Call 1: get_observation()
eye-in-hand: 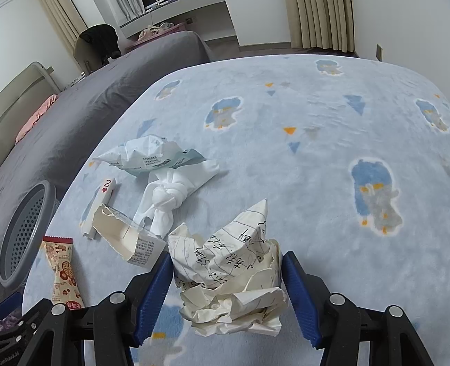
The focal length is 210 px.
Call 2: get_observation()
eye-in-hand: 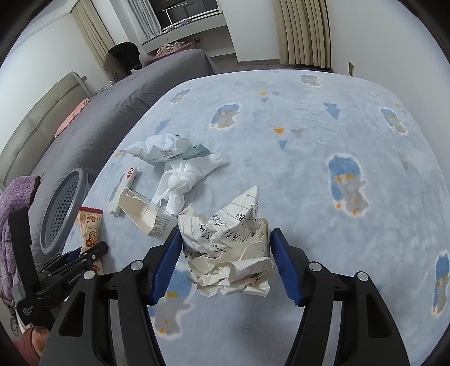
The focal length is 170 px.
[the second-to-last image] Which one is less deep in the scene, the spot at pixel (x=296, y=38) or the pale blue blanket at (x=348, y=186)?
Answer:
The pale blue blanket at (x=348, y=186)
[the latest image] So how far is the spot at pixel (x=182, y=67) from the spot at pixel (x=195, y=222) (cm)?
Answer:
~103.0 cm
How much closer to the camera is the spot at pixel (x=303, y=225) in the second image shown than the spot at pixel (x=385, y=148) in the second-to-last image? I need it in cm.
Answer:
3.3 cm
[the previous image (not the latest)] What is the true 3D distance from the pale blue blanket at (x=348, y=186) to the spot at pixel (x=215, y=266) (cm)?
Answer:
~15.1 cm
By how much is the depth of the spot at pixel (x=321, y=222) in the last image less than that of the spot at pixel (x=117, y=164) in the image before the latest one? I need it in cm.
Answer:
6.4 cm
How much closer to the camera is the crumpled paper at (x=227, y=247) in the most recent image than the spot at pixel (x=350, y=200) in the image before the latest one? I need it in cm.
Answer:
7.0 cm
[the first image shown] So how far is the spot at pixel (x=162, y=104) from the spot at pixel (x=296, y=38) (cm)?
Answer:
~165.2 cm
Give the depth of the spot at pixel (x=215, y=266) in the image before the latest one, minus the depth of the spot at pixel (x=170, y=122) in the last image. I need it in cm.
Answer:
-24.2 cm
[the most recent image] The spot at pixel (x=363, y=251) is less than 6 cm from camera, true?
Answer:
No
